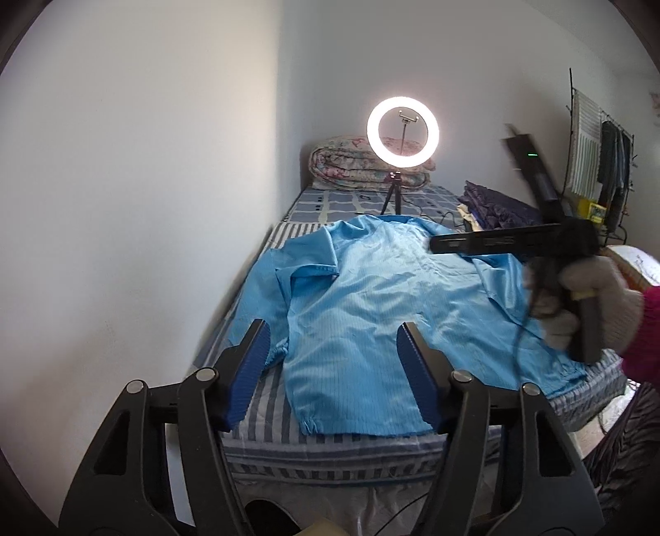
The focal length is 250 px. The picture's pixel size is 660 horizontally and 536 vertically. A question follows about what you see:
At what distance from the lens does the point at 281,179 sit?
92.5 cm

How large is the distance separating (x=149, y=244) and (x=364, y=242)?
0.563 m

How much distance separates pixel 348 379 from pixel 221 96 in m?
0.515

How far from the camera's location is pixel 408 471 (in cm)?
24.4

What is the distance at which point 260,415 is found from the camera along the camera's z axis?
0.902ft

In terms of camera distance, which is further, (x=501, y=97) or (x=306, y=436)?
(x=501, y=97)

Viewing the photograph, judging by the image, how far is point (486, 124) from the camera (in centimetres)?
152.1

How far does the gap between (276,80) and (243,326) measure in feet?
2.454

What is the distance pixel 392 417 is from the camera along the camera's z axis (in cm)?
27.3

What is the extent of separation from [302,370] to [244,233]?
38.5cm

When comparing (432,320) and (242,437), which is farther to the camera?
(432,320)

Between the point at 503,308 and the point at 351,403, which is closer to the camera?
the point at 351,403

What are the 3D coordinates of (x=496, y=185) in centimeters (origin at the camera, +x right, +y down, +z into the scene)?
(143.6, -67.0, 177.6)

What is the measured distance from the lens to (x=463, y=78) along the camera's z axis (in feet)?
4.412

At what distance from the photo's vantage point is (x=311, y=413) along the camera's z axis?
267 mm

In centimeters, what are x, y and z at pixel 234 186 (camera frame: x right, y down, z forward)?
(-20.8, -16.4, 50.4)

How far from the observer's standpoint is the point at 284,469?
0.239 meters

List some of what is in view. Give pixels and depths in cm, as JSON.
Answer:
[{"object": "blue jacket", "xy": [383, 297], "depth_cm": 49.3}, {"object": "striped bed", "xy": [330, 453], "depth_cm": 23.9}]
